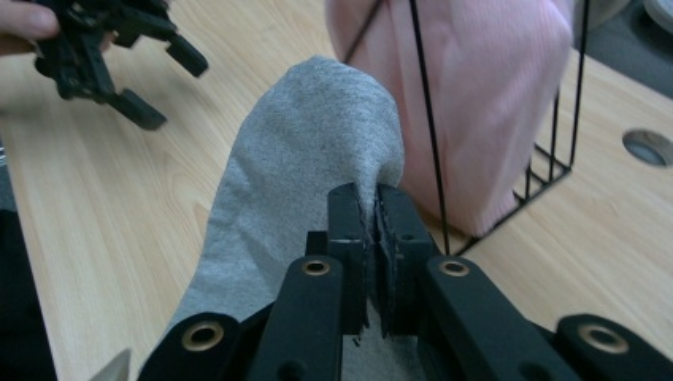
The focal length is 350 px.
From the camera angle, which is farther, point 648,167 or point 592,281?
point 648,167

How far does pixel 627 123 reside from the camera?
0.352 meters

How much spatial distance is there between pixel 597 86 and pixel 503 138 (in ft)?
0.958

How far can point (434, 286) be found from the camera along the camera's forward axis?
2.60 inches

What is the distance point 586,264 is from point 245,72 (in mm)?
384

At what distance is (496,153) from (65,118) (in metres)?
0.417

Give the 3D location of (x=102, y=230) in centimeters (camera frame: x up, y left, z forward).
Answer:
(-3.4, 19.5, 28.6)

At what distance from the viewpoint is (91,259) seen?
0.892ft

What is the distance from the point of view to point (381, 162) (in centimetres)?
11.6

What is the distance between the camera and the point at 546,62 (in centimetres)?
15.7

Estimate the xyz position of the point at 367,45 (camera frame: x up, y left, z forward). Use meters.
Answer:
(0.090, -0.020, 0.215)

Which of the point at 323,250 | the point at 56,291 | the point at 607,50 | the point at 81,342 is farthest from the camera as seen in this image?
the point at 607,50

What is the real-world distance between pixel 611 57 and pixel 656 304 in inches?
59.56

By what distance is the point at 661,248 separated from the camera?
0.897 ft

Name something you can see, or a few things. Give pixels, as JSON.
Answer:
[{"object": "black wire stand", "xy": [556, 159]}]

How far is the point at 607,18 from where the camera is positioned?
1471 mm

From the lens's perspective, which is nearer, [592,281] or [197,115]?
[592,281]

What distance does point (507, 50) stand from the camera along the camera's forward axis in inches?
6.28
